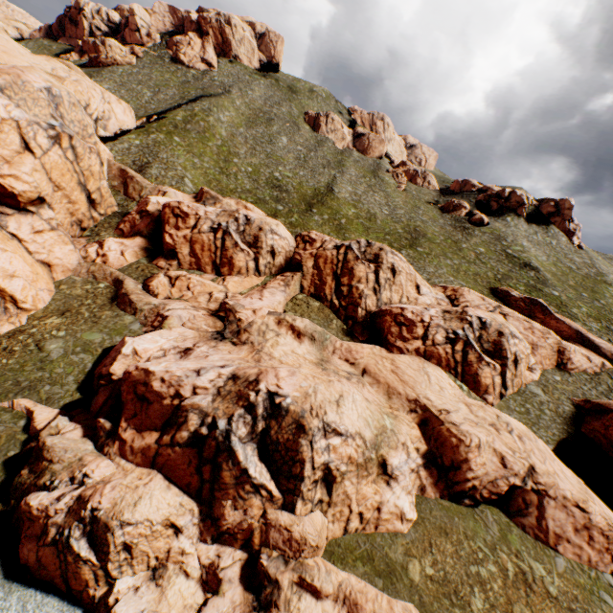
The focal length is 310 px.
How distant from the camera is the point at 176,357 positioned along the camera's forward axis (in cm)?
2541

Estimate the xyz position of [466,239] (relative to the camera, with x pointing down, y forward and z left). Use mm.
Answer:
(-13703, 63094, -33026)

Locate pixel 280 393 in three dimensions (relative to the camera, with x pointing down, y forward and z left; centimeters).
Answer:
(549, 1941, 167)

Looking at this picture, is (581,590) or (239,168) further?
(239,168)

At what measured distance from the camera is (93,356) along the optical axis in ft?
84.2

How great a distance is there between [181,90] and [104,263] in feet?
222

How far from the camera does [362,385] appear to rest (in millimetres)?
27203

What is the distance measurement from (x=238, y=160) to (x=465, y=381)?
6011cm

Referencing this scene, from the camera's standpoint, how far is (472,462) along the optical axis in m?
22.2

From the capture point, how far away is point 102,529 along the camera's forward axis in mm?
15117

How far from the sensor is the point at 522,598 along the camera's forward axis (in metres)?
18.6

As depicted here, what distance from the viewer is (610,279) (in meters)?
60.2

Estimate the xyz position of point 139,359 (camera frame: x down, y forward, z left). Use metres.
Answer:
(4.22, 24.33, 13.27)

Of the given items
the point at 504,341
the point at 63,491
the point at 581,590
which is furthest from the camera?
the point at 504,341

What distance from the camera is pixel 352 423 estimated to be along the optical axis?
19.7 m

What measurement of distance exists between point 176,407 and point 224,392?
2.99 metres

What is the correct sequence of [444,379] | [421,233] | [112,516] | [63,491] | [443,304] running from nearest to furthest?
[112,516], [63,491], [444,379], [443,304], [421,233]

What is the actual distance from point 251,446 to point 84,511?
856cm

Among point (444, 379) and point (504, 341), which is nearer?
point (444, 379)

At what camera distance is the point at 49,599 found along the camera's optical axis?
14898 millimetres

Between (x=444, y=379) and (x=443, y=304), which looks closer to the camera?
(x=444, y=379)

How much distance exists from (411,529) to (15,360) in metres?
31.7

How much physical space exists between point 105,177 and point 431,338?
49.1m
